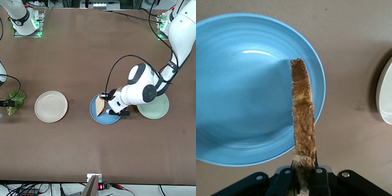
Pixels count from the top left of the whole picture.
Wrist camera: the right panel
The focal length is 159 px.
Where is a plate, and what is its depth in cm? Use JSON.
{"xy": [234, 94], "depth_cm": 20.4}
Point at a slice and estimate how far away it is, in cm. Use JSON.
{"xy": [303, 118], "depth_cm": 11.1}
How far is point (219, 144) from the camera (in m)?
0.209
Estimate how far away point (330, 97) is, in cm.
30.0
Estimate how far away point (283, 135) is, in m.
0.263
